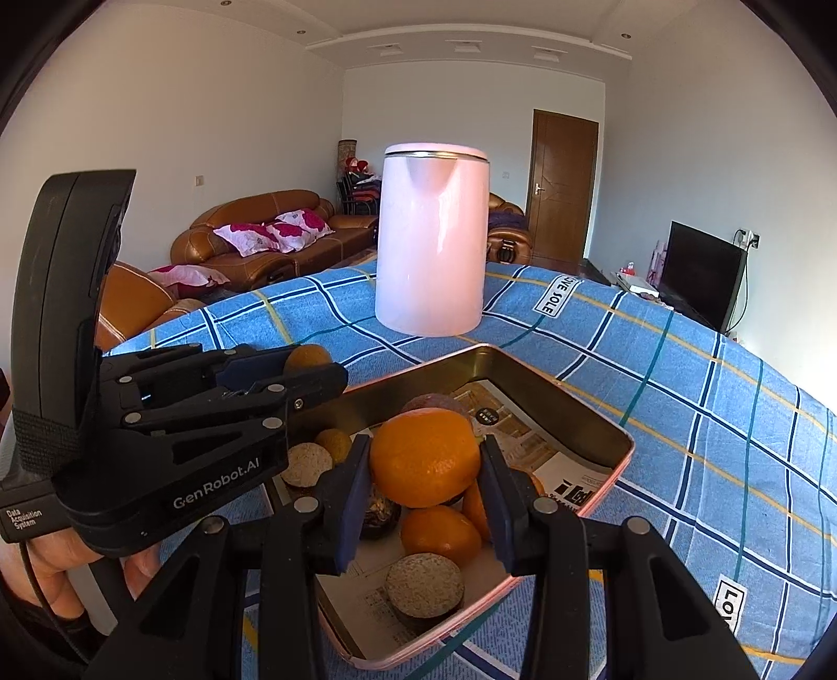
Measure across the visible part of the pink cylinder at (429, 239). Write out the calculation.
Real size ≈ 12.1 cm
Endpoints: (378, 237), (486, 242)
Size in pixels = √((486 - 378)² + (242 - 237)²) = 108 px
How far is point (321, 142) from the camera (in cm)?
325.3
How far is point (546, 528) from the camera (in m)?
0.066
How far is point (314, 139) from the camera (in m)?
3.109
